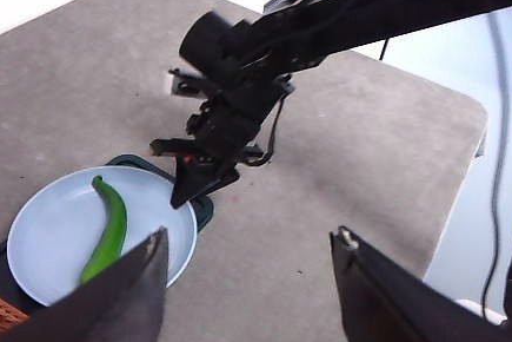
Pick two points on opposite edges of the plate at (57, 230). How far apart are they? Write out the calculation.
True size ≈ 21.1 cm
Opposite edges: (7, 247), (195, 215)
Apparent size = √((195 - 7)² + (247 - 215)²) = 191 px
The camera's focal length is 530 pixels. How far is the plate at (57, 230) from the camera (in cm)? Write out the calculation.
Distance = focal length · true size / apparent size = 530 · 21.1 / 191 = 58.5 cm
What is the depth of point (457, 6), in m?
0.413
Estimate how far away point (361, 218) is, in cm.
70.4
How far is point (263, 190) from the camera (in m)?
0.723
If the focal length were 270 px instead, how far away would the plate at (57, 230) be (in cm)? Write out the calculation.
Distance = focal length · true size / apparent size = 270 · 21.1 / 191 = 29.8 cm
